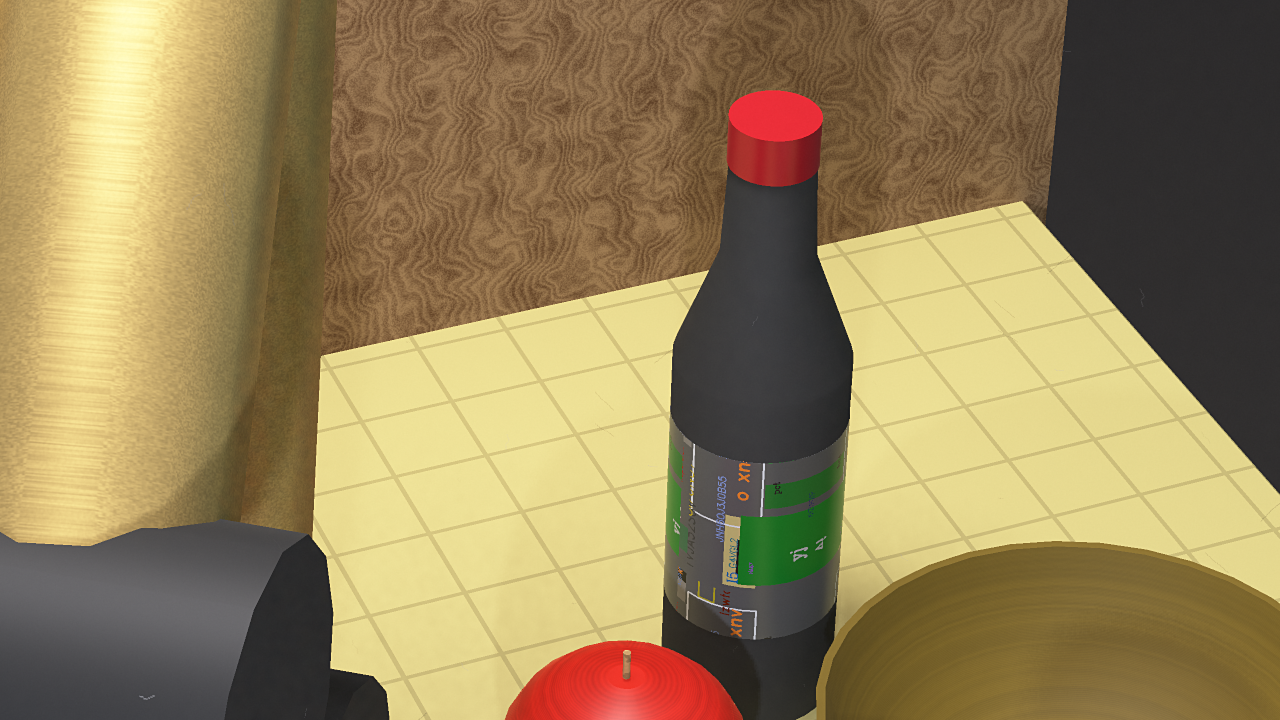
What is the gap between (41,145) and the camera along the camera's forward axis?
0.954 meters

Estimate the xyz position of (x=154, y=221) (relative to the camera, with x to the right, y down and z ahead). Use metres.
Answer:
(-0.111, -0.032, 0.948)

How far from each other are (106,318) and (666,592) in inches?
20.12

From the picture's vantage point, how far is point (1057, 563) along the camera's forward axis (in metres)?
1.438

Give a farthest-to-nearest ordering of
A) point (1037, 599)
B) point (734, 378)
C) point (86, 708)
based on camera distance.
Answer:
point (1037, 599), point (734, 378), point (86, 708)

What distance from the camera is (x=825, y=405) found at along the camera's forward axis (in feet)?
4.464

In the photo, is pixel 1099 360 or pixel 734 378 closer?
pixel 734 378

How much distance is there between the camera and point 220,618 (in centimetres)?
91.0

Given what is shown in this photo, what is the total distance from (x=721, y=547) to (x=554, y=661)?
0.239 feet

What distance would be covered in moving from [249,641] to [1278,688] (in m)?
0.584

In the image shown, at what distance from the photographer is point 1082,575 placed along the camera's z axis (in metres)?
1.439

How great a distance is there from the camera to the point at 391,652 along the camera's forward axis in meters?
1.461

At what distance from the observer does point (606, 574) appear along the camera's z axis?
1499 millimetres

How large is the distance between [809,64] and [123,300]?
0.707 metres

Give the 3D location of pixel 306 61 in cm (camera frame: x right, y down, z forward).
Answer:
(-8.6, -7.7, 107.5)

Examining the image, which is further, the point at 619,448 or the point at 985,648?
the point at 619,448

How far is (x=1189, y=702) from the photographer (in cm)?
142.6

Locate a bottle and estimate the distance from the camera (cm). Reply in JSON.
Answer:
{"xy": [760, 429], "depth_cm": 135.7}
